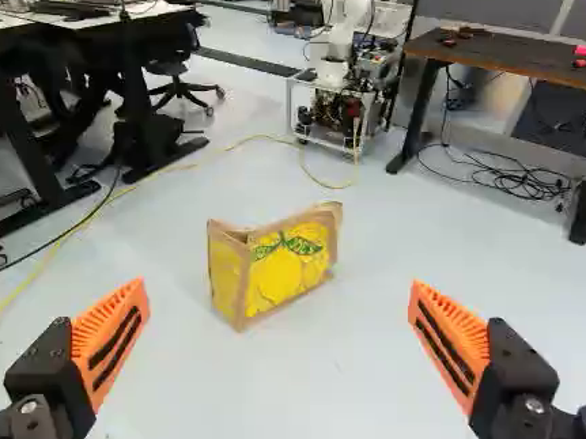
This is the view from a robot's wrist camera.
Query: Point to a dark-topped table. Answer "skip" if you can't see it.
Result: <540, 69>
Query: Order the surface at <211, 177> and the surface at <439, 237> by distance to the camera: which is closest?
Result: the surface at <439, 237>
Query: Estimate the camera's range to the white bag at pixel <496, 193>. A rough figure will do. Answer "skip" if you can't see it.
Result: skip
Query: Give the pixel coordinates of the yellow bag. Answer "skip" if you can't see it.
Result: <294, 272>
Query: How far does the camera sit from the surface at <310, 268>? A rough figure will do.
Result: approx. 116 cm
